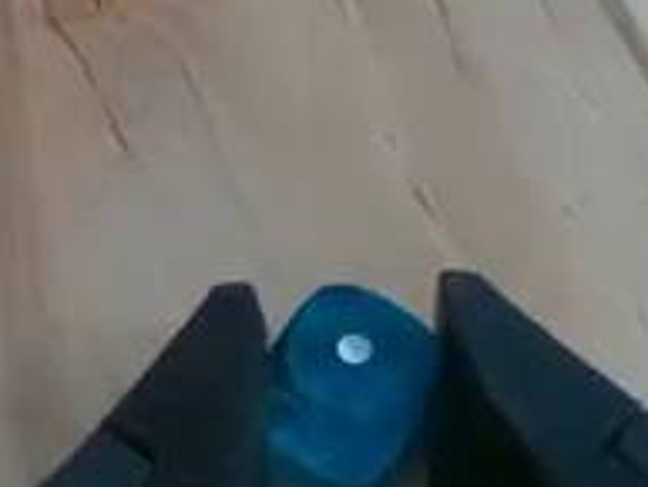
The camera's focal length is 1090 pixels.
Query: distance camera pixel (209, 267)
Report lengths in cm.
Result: About 12.2cm from the camera.
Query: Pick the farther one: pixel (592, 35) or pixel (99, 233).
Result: Pixel (592, 35) lies farther out.
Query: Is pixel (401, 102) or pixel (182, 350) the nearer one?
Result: Should be pixel (182, 350).
